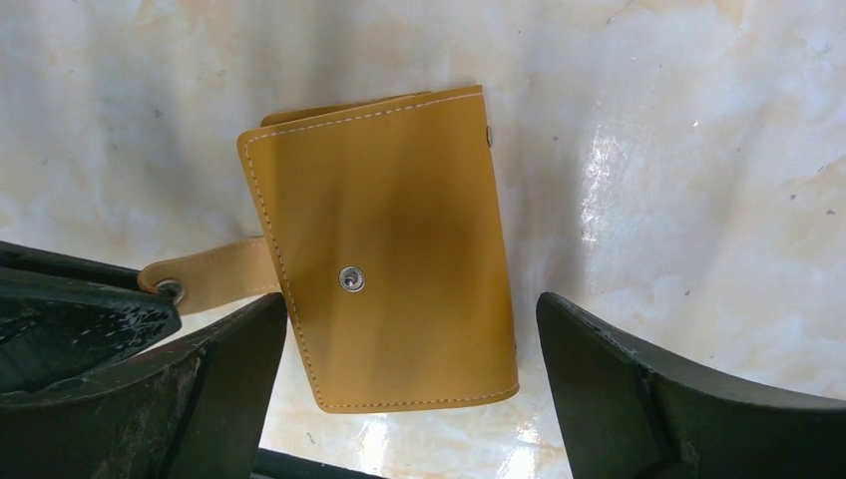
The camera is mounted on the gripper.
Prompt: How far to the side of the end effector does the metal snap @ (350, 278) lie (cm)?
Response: 2.0 cm left

